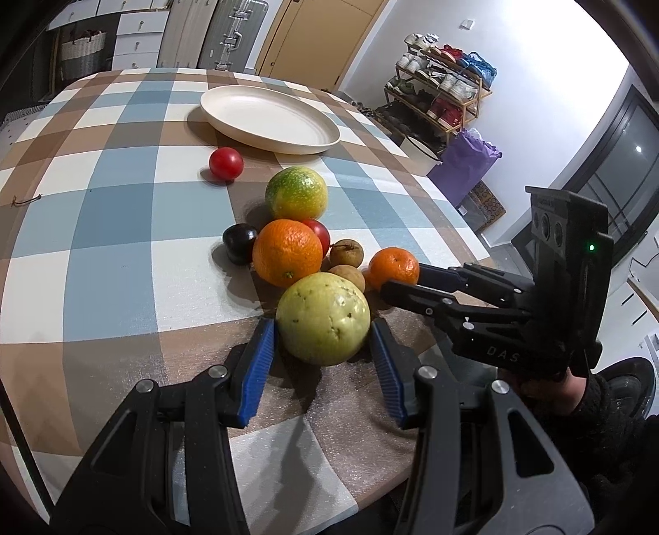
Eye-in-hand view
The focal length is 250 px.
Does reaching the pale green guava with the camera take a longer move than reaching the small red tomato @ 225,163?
No

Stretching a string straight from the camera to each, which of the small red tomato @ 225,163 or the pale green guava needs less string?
The pale green guava

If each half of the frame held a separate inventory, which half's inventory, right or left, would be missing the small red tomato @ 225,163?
Right

